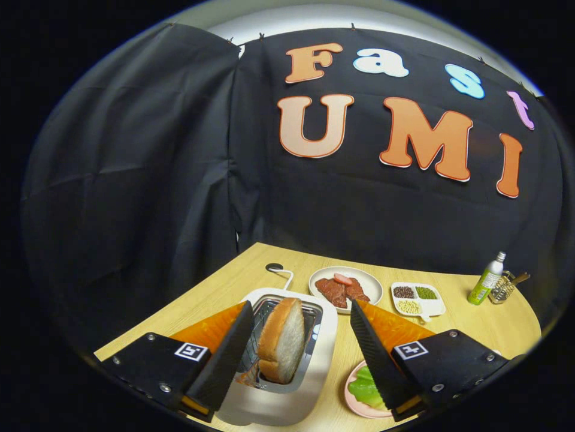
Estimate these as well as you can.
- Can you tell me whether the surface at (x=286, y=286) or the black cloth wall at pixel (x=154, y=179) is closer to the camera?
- The surface at (x=286, y=286)
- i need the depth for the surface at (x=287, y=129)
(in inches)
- 30.4 inches
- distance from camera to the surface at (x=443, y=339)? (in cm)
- 5.1 centimeters
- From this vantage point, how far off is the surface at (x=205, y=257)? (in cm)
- 82.1 centimeters
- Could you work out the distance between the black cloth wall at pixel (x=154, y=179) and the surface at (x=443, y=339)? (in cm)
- 78.2 centimeters
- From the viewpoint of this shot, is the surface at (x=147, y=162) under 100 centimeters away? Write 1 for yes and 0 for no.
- 1
